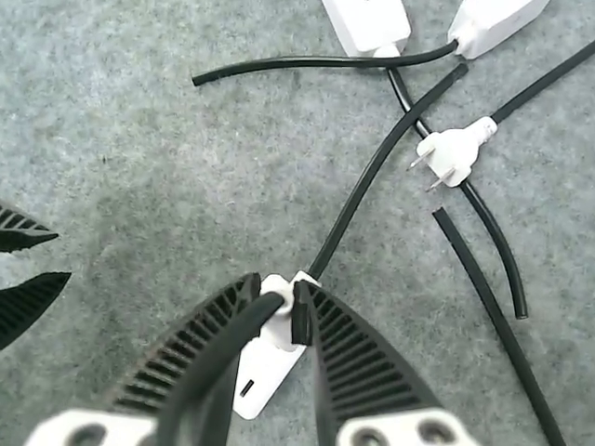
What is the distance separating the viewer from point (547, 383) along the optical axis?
176 millimetres

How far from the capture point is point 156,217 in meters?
0.211

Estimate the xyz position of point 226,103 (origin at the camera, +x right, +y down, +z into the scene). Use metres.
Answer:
(-0.037, -0.064, 0.233)

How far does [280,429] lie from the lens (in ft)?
0.575

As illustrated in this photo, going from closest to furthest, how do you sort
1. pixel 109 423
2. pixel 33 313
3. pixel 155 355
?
pixel 109 423 → pixel 155 355 → pixel 33 313

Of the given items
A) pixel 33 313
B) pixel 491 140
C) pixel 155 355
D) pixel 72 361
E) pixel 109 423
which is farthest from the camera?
pixel 491 140

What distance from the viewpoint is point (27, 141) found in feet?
0.747

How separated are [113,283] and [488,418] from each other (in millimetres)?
173

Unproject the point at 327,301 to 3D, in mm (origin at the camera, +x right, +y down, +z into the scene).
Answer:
(9, 23, 118)

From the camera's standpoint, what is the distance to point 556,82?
0.220 meters

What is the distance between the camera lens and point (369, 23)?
0.206 m

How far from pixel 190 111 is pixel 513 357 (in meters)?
0.198

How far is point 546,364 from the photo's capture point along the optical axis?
0.178 metres

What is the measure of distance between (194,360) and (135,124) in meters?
0.174

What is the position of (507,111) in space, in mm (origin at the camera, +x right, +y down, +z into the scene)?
(107, -54, 212)

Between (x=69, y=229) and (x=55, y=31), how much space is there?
13.2 centimetres

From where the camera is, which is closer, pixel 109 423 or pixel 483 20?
pixel 109 423

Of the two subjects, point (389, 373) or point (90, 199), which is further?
point (90, 199)

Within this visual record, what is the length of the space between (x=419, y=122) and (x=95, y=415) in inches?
7.35

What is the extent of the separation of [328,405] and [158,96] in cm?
20.2

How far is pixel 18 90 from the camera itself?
241 millimetres

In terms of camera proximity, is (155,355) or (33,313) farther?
(33,313)

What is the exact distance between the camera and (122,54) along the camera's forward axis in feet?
0.802
